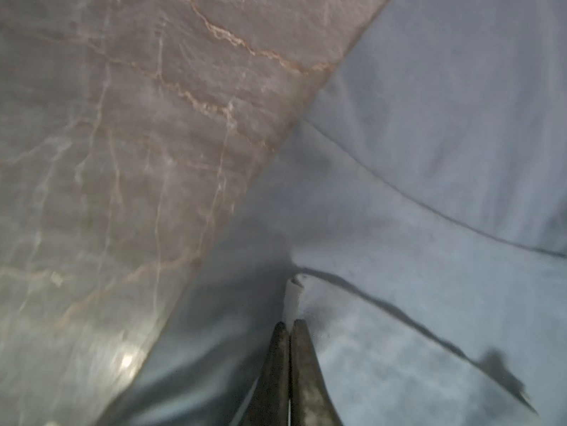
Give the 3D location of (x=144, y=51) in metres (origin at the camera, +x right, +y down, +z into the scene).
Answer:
(-0.049, -0.054, 0.084)

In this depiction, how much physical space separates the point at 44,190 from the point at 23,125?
20 millimetres

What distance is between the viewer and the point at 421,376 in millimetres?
114

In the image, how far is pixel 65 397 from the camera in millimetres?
93

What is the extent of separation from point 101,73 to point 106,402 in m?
0.113

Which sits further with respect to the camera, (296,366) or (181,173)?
(181,173)

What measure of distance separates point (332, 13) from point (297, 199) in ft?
0.242

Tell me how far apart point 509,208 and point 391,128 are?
0.076 meters

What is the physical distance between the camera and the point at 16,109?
0.079 m

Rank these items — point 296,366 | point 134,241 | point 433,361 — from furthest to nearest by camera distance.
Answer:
point 433,361 > point 134,241 > point 296,366

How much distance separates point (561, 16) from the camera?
117mm

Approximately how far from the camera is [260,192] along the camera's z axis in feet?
0.324

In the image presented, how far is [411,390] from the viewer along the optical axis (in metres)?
0.114

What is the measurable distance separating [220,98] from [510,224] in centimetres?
15.1

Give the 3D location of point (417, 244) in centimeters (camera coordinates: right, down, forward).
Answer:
(6.3, 1.4, 11.1)

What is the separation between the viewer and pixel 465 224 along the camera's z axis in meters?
0.115

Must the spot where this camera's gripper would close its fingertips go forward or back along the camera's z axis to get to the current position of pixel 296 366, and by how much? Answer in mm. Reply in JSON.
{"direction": "back", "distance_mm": 26}

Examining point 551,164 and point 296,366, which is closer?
point 296,366

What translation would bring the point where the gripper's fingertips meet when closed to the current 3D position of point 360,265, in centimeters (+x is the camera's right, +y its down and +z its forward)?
(3.3, -2.5, 1.3)

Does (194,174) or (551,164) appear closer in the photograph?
(194,174)

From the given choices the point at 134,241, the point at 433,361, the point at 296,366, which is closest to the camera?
the point at 296,366

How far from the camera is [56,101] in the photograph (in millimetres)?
81

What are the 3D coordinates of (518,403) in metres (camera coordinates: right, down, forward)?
(0.127, 0.095, 0.128)

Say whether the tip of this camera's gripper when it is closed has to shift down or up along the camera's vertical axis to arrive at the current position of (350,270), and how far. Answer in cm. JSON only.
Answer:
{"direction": "up", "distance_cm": 2.3}

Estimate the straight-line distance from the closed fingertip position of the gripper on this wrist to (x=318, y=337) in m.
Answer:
0.020

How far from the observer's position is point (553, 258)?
0.413ft
